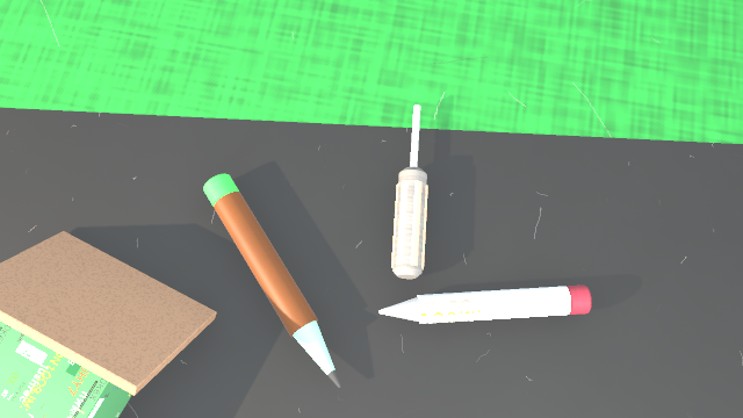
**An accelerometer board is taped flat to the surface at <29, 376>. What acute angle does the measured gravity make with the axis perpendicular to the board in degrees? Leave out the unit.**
0

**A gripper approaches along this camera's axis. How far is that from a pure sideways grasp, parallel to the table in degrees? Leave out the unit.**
71

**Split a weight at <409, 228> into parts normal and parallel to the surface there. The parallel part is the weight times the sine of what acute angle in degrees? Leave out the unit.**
7

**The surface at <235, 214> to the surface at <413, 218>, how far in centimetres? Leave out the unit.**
10.2

